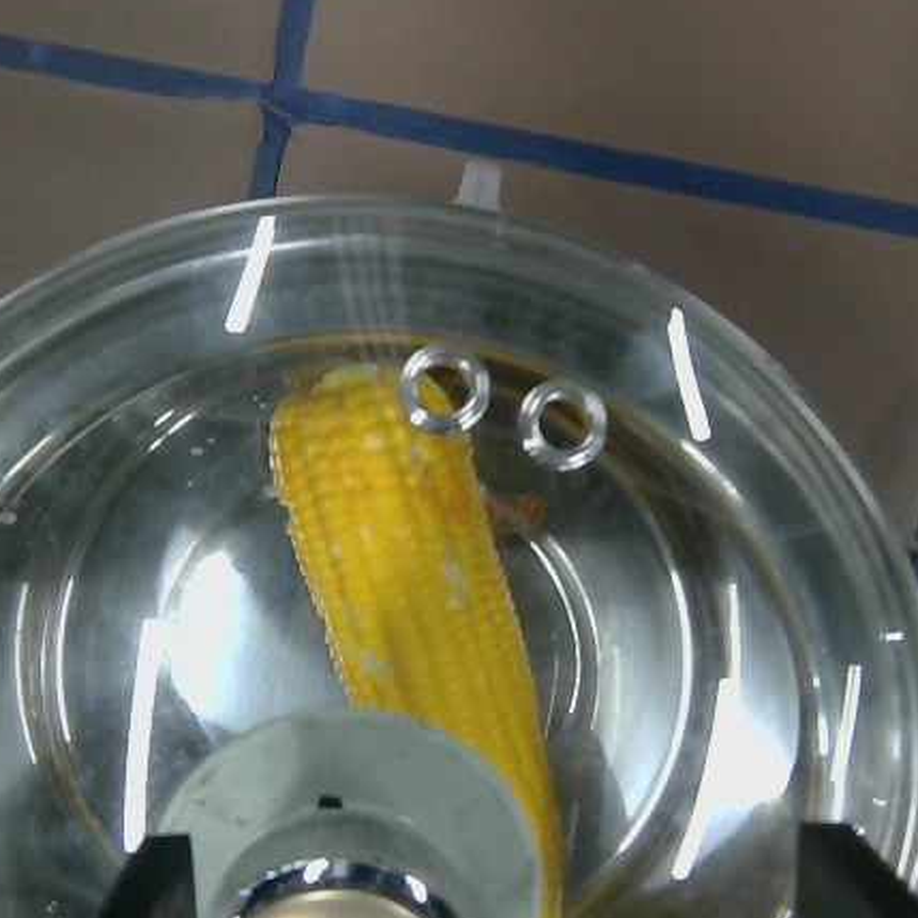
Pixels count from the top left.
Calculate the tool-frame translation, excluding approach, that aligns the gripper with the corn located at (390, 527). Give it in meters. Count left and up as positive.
[0.019, 0.042]
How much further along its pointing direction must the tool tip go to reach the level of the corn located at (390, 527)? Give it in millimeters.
85
